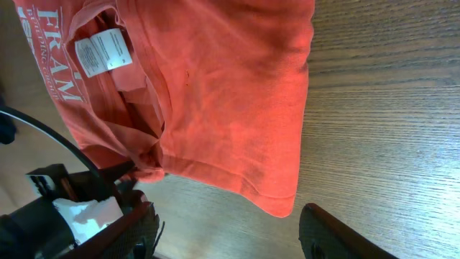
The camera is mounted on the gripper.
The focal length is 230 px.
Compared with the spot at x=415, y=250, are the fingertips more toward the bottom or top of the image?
Top.
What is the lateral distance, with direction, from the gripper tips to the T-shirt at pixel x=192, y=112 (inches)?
Left: 1.3 inches.
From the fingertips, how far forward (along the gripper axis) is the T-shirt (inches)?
About 5.1 inches.
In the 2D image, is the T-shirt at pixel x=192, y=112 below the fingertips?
No.
